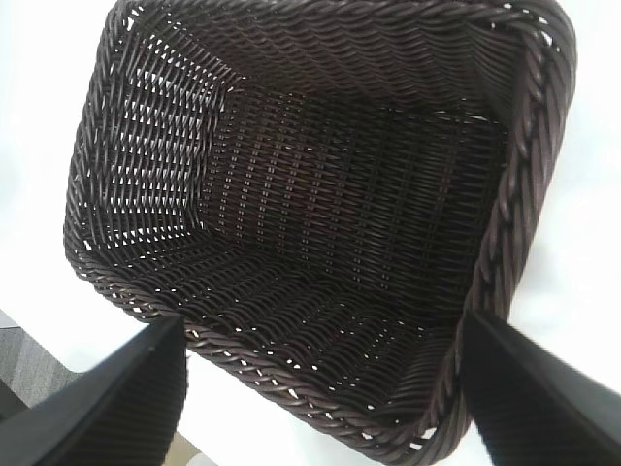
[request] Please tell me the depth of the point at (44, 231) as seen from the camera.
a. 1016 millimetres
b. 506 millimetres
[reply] b
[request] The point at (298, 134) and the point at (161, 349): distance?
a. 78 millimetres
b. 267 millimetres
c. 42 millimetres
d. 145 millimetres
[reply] b
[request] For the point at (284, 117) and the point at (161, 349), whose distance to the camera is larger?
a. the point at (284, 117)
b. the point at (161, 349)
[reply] a
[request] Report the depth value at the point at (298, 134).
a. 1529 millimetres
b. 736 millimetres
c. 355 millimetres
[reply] c
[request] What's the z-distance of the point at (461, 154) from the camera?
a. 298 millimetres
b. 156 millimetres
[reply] a
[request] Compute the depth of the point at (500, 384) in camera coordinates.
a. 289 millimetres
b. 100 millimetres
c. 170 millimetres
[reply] b
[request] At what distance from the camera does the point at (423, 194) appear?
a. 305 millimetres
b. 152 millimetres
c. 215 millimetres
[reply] a
